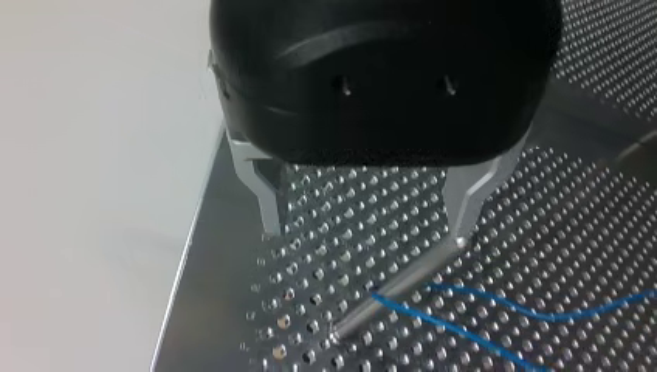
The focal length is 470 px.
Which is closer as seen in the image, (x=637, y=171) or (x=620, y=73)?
(x=637, y=171)

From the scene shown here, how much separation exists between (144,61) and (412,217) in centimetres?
26.8

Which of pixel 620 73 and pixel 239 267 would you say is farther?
pixel 620 73

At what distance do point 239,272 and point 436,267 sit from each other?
15.3 cm

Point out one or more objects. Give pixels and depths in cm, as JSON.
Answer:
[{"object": "plain post", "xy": [395, 289], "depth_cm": 24.7}]

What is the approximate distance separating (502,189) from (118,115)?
349mm

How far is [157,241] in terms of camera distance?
319 mm

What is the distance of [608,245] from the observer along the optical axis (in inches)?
18.68

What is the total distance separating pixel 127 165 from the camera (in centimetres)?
34.3

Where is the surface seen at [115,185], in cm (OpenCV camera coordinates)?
(-15.3, -1.1, 33.0)

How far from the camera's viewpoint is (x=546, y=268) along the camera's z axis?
427mm

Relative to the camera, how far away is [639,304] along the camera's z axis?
448mm

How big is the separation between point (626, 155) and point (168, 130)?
20.54 inches

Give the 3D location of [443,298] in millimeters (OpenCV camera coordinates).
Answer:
(87, 77, 372)

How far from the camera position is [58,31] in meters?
0.396

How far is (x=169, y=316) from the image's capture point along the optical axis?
293 mm

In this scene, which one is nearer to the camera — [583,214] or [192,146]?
[192,146]

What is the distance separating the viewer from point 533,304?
0.402 m
